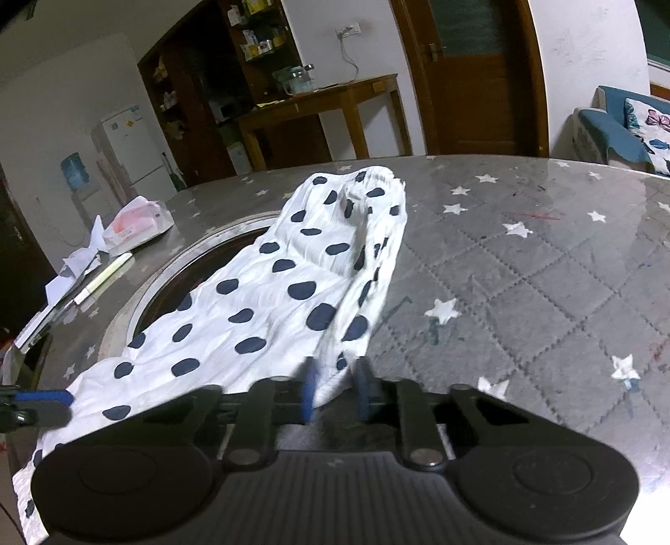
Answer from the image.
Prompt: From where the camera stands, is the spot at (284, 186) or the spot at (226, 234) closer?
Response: the spot at (226, 234)

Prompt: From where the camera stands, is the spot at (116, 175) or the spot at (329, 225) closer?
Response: the spot at (329, 225)

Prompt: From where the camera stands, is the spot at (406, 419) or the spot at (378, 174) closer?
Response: the spot at (406, 419)

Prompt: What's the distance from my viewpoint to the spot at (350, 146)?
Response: 89.9 inches

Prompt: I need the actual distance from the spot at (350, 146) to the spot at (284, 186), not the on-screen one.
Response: 80.5 inches

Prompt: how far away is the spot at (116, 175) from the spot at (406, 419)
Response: 149.7 inches

